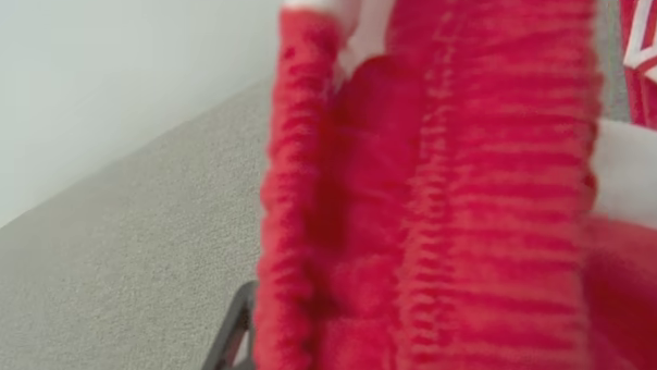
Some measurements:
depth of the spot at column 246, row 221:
30.0 centimeters
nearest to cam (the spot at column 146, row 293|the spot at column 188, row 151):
The spot at column 146, row 293
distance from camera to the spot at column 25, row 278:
42.0 centimeters
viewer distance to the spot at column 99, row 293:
34.5 centimeters
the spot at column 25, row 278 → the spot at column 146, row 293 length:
17.6 centimeters
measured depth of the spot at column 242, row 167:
32.9 centimeters
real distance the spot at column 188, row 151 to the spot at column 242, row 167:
6.3 centimeters
